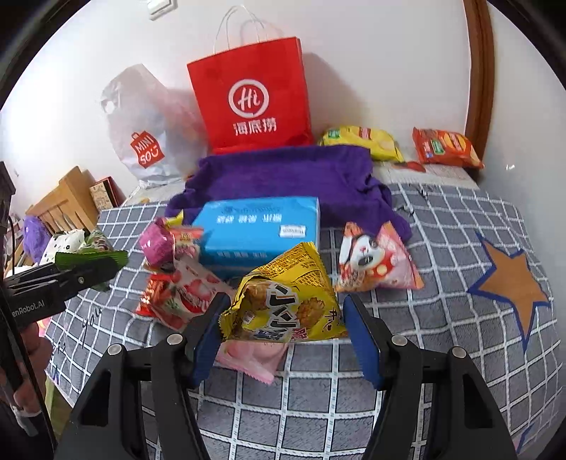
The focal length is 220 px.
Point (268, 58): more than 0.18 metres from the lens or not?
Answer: yes
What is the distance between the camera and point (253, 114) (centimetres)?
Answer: 39 centimetres
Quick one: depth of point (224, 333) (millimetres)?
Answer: 96 millimetres
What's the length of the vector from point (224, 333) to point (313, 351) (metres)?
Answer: 0.12 metres
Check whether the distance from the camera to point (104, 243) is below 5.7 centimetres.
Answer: no
